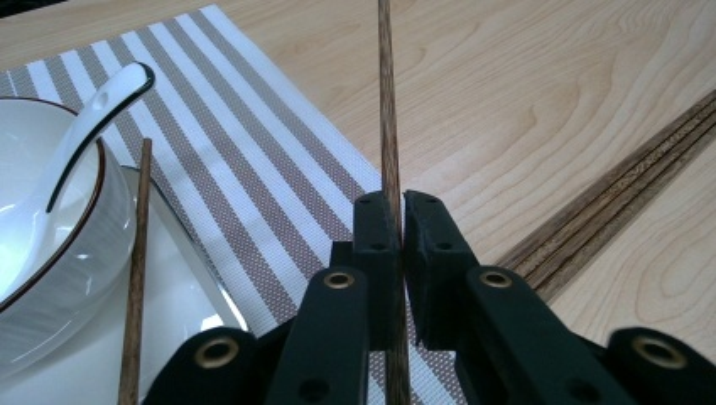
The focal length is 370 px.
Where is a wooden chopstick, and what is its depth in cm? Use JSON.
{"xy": [547, 257], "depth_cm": 18.6}
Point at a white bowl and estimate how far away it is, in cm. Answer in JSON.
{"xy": [58, 299], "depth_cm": 11.7}
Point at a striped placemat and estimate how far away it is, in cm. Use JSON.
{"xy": [262, 174], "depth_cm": 21.9}
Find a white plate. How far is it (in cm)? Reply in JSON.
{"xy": [73, 377], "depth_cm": 15.4}
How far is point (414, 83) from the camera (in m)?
0.268
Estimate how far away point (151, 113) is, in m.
0.245
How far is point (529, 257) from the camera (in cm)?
18.6
